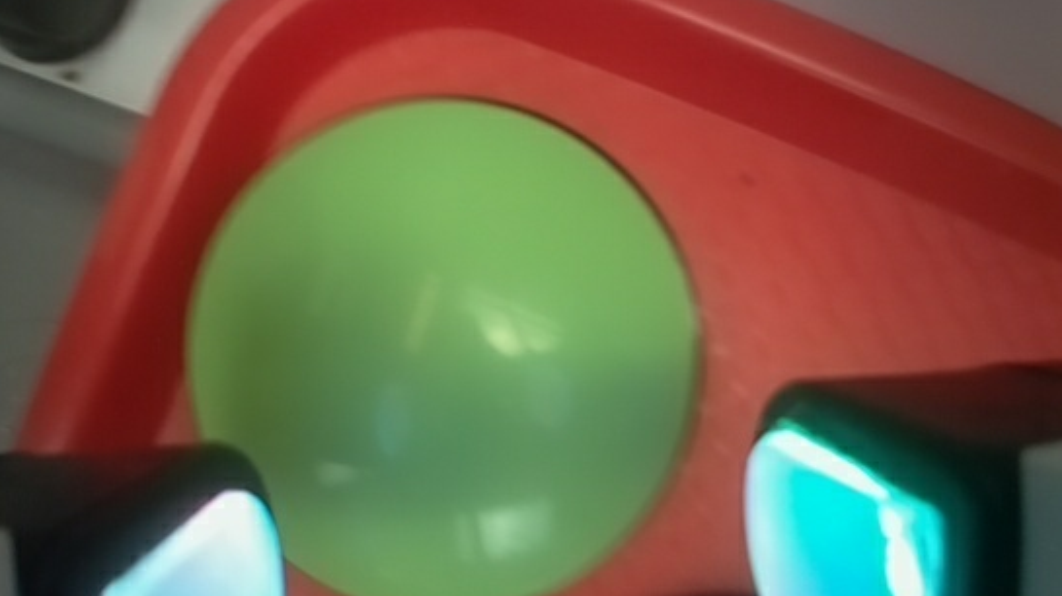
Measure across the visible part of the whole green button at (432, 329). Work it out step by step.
True span ≈ 7.0 cm
Edges: (302, 144), (597, 563)
Span in the image = √((597 - 302)² + (563 - 144)²) = 512 px
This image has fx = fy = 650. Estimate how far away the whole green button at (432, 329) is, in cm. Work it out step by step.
Distance = focal length × true span / span in the image = 650 × 7.0 / 512 = 8.9 cm
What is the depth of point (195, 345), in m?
0.09
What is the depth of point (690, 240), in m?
0.12
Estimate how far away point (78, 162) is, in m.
0.13
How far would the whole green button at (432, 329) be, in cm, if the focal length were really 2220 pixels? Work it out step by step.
Distance = focal length × true span / span in the image = 2220 × 7.0 / 512 = 30.4 cm
